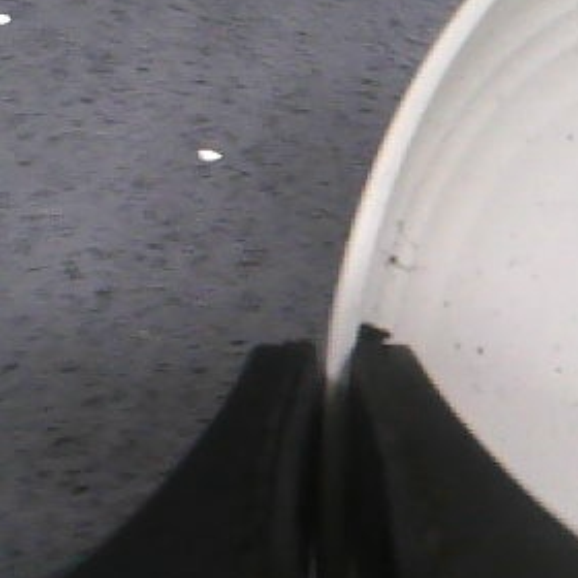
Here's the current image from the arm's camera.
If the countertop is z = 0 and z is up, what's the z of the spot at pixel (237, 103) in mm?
0 mm
